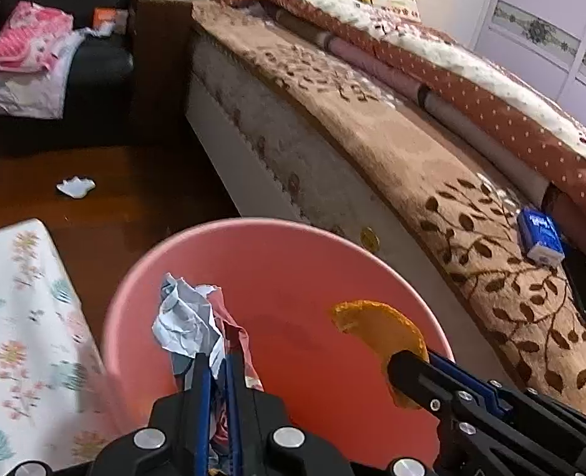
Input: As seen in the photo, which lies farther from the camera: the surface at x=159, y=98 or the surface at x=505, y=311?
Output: Of the surface at x=159, y=98 and the surface at x=505, y=311, the one with the larger depth is the surface at x=159, y=98.
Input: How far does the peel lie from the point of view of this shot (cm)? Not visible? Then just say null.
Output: The camera sees the peel at a depth of 18.4 centimeters.
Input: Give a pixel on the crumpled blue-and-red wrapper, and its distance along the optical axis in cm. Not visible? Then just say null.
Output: x=189, y=323, 12.2 centimeters
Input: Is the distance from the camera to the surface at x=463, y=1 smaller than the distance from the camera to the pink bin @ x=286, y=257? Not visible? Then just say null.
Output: No.
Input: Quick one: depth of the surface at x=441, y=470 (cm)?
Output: From the lens, the surface at x=441, y=470 is about 10.2 centimeters away.
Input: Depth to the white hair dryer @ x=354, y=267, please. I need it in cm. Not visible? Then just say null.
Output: null
